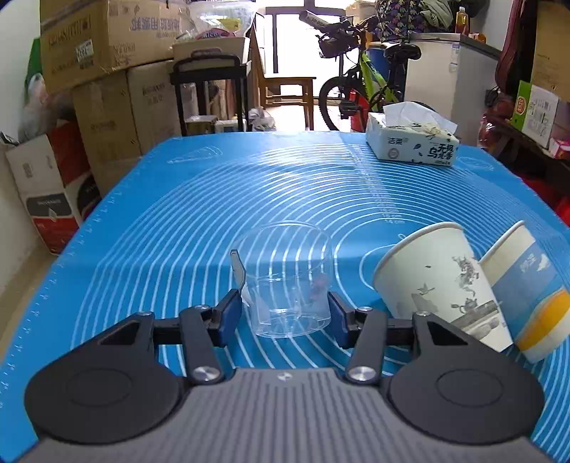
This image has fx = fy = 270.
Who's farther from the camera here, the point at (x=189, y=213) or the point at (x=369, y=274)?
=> The point at (x=189, y=213) is further.
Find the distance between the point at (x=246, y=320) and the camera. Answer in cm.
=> It's roughly 15.6 centimetres from the lens.
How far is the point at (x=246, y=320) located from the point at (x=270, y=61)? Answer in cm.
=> About 288.1 centimetres apart.
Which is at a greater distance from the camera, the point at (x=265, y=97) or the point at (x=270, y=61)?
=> The point at (x=270, y=61) is the farther one.
